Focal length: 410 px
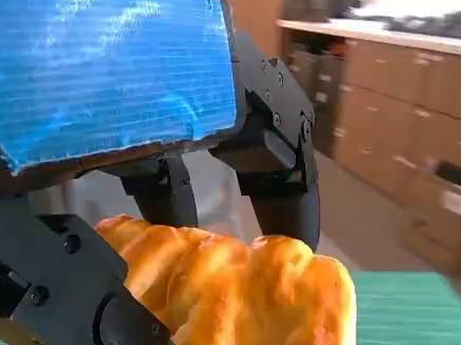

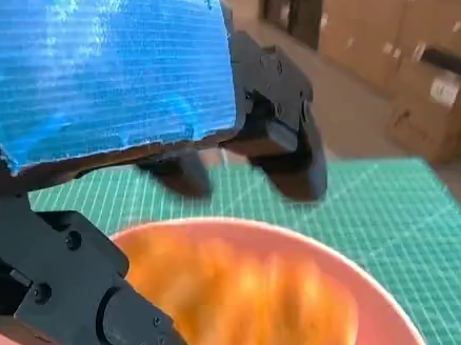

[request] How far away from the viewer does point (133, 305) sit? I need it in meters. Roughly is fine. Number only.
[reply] 0.1
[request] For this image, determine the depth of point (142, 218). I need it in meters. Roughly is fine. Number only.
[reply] 0.4
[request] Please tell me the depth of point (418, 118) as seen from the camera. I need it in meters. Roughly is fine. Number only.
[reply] 1.8
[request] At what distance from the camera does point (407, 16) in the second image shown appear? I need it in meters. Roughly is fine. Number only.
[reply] 2.1
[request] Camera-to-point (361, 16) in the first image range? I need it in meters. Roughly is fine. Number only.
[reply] 2.9
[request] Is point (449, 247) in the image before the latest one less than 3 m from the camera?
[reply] Yes.
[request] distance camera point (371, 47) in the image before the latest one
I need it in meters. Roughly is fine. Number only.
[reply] 2.5
